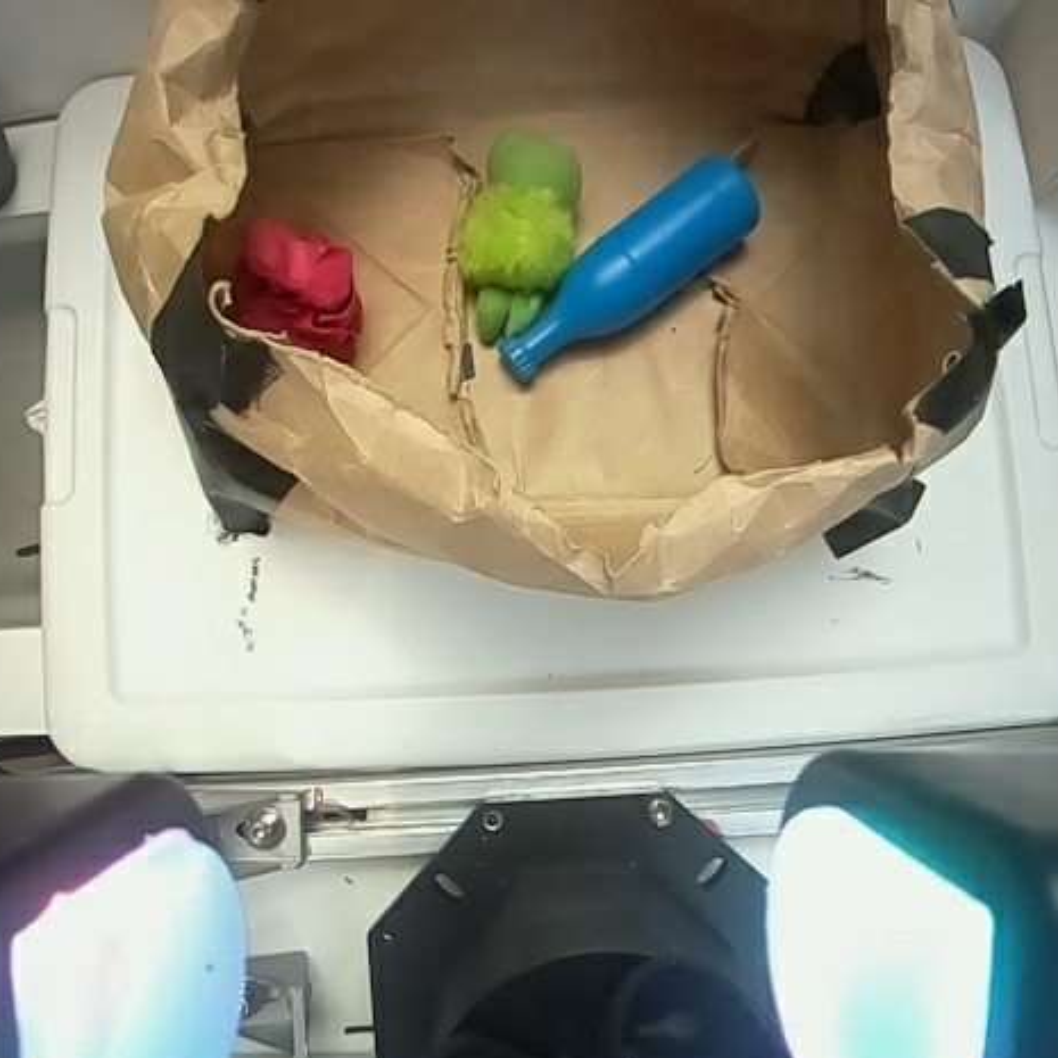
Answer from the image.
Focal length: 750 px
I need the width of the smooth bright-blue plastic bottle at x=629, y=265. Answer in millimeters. 33 mm, roughly.
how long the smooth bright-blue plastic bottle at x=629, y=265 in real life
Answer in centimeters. 11.1 cm end to end.
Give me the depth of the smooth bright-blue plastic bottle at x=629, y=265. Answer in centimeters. 27.0 cm from the camera.
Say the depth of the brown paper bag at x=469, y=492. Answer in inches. I'd estimate 6.6 in.
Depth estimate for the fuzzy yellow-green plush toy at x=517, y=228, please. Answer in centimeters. The depth is 26.6 cm.
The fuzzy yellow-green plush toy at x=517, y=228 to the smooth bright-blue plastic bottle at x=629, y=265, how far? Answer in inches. Estimated: 1.7 in.
